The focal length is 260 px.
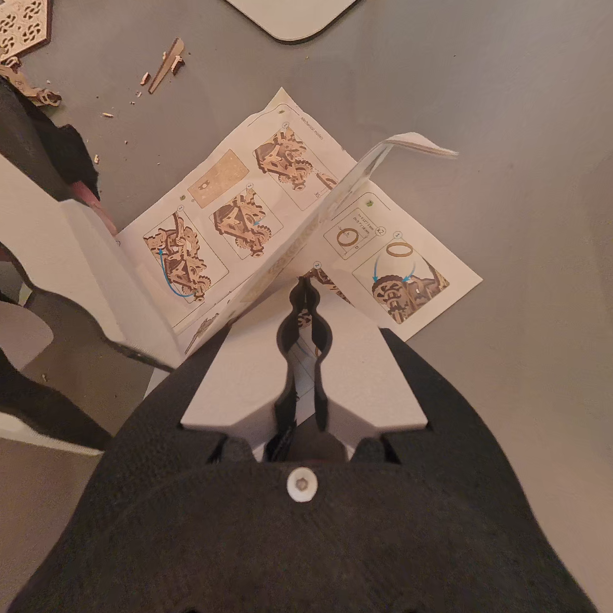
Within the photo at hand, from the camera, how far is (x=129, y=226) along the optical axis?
196 millimetres

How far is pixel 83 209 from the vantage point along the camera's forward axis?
0.079 meters

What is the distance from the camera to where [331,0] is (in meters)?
0.198

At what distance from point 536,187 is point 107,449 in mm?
211

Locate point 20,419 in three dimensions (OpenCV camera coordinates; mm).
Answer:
(-84, 33, 76)

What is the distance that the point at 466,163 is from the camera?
151 mm

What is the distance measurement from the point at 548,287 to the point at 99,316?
19.0cm

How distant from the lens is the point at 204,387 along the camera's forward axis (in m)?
0.073

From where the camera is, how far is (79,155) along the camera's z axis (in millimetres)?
106

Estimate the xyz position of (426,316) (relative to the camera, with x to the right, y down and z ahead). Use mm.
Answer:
(64, 5, 138)

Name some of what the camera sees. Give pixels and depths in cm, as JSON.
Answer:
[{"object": "white board", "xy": [291, 13], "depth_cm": 20.4}, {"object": "loose wooden strip", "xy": [167, 64], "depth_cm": 22.7}, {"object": "fretwork wooden sheet", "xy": [20, 26], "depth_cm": 28.7}, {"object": "booklet", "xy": [230, 183], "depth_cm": 18.3}]

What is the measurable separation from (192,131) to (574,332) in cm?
27.5

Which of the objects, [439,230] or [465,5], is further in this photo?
[465,5]

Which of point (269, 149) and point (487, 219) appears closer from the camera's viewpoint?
point (487, 219)

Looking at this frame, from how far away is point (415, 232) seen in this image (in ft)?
0.488

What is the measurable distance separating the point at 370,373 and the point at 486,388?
84 mm

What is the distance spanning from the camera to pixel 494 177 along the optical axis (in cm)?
14.6

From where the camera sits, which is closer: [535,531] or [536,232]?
[535,531]
